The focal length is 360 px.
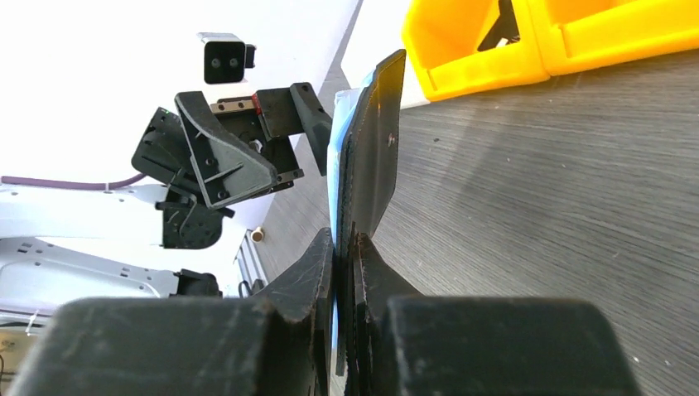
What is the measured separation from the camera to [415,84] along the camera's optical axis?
332mm

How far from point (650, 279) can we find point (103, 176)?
810mm

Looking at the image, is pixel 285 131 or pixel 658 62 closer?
pixel 658 62

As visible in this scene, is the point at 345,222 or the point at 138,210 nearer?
the point at 345,222

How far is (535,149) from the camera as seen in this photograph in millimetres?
252

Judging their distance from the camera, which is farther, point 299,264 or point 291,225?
point 291,225

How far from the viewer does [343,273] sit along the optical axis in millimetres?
115

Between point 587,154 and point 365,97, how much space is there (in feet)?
0.547

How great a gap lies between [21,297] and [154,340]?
51.7cm

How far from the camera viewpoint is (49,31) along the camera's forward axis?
59.5 centimetres

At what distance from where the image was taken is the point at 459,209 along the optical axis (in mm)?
296

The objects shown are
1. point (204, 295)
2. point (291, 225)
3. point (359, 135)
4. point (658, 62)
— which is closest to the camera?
point (359, 135)

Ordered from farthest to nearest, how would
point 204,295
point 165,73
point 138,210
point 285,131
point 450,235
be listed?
point 165,73
point 204,295
point 138,210
point 285,131
point 450,235

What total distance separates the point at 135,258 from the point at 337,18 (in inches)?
26.15

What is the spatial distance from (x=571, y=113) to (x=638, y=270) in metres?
0.111

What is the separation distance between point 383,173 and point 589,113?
0.158m

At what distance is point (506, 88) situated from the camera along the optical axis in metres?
0.294

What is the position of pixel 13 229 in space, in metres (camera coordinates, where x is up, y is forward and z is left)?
(-0.032, 0.364, 0.343)

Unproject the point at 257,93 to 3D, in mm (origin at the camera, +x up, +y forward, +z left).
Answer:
(103, 352, 91)

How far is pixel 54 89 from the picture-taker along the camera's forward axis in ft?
2.032

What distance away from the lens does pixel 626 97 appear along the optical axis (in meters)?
0.211

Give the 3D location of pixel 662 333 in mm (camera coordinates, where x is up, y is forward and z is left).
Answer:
(-63, 163, -145)

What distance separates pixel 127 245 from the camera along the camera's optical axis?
2.439ft
